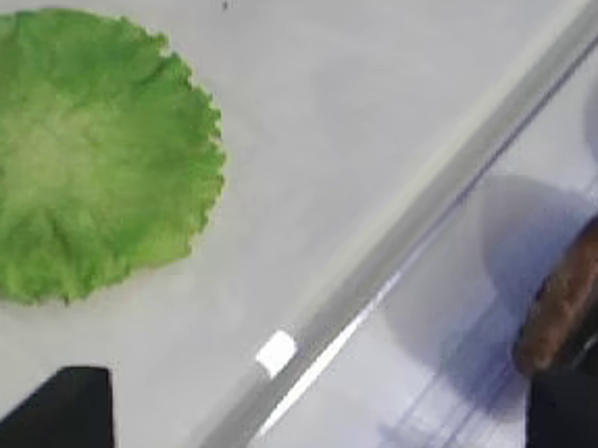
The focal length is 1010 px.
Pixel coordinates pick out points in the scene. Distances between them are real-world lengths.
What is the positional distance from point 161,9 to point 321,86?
71 mm

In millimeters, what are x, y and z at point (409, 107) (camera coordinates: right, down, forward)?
(44, -47, 406)

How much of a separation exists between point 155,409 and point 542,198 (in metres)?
0.171

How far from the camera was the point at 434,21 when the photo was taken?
0.417 meters

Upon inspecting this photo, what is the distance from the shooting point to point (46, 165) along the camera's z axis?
369 mm

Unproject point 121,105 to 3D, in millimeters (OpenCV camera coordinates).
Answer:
(-66, -44, 379)

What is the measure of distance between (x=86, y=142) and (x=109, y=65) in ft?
0.103

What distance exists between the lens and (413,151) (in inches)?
15.76

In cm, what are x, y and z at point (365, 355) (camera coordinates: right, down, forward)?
(2.5, 4.9, 38.0)

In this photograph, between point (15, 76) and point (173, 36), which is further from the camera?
point (173, 36)

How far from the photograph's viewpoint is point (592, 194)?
404 mm

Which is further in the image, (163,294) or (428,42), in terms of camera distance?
(428,42)

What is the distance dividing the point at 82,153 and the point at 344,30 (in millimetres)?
118

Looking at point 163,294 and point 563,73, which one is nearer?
point 163,294

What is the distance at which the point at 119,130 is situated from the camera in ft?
1.233

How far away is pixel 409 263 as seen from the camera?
1.279 ft

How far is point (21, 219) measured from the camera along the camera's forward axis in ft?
1.190

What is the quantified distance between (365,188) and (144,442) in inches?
4.95

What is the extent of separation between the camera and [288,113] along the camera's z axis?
0.401 meters

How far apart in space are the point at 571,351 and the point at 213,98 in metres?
0.168

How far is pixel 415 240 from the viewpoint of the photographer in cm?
39.2
